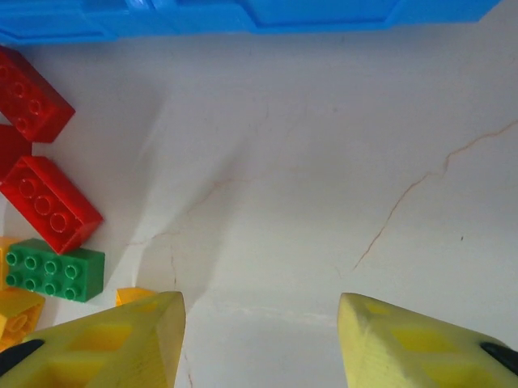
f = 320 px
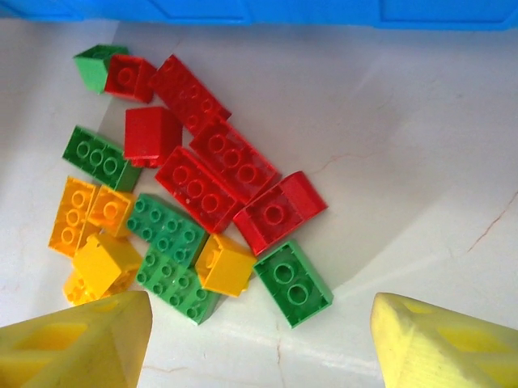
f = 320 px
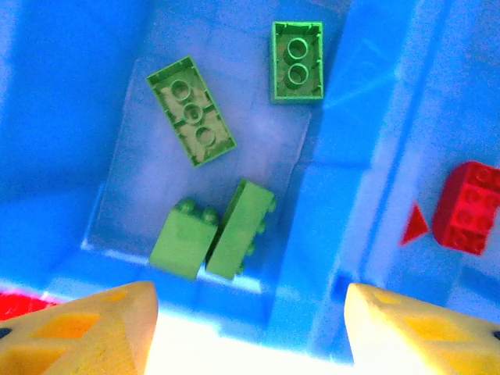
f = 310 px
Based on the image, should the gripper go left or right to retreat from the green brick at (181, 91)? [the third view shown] right
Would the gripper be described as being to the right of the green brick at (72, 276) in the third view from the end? yes
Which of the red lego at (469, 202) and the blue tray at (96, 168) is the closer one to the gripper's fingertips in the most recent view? the blue tray
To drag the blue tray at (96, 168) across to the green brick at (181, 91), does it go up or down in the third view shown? up
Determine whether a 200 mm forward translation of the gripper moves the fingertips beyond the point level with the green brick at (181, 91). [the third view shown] yes
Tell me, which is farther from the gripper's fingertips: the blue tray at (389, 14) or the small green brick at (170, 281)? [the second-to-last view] the blue tray
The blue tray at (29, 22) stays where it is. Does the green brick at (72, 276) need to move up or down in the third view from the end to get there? up
